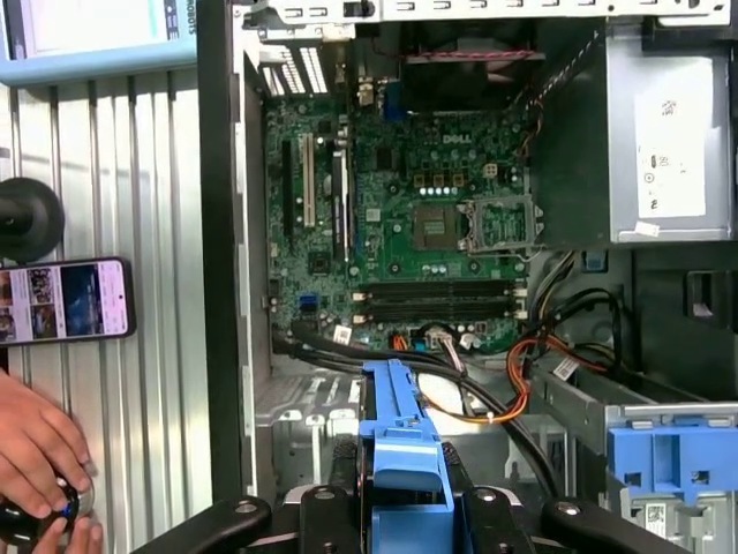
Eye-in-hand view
How far does the camera sit from the phone near <63, 300>? I need it in mm.
Answer: roughly 442 mm
Check if the surface at <242, 395> is closer to camera than the surface at <688, 337>. (Y/N)
Answer: Y
What depth would a depth sensor at the camera report for the surface at <355, 407>? I need it in mm.
Answer: roughly 314 mm
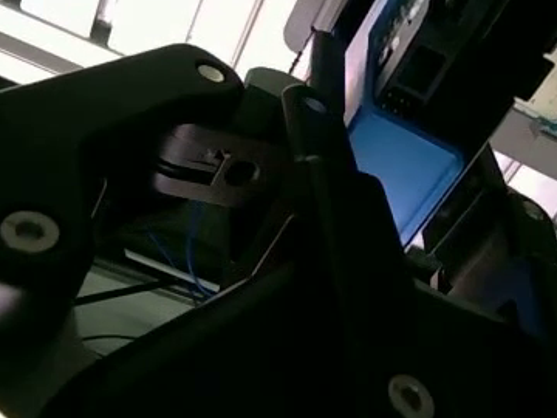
How far does the camera sit from the surface at <51, 250>? I need it in mm.
Answer: roughly 67 mm
Check if the surface at <177, 152> is closer to camera than the surface at <406, 367>. (Y/N)
Answer: N
What depth would a depth sensor at the camera report for the surface at <297, 61>? I need it in mm.
Answer: roughly 259 mm
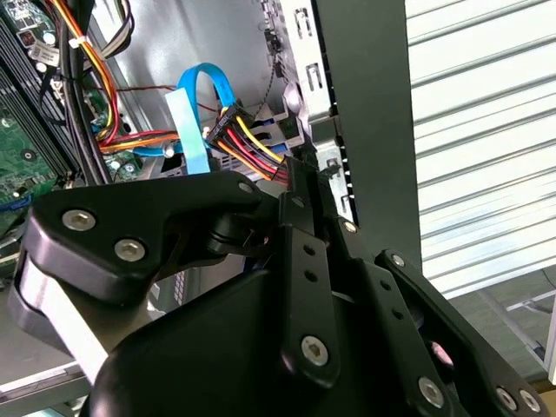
How far does the camera sit from the surface at <453, 371>? I need it in mm.
Answer: roughly 89 mm
Check if the surface at <163, 197> is closer to camera than the surface at <163, 145>. (Y/N)
Answer: Y
What depth would a depth sensor at the camera report for the surface at <497, 185>? I need it in mm.
Answer: roughly 418 mm
